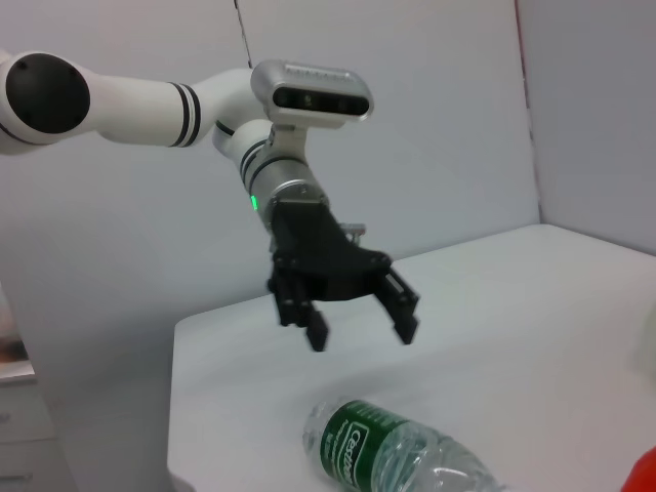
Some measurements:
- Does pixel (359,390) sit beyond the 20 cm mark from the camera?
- Yes
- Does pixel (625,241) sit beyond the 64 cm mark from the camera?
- Yes
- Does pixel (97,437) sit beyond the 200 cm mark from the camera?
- No
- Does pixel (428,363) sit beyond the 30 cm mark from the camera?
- Yes
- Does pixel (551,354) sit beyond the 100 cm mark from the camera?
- No
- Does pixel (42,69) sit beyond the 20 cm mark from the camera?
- Yes
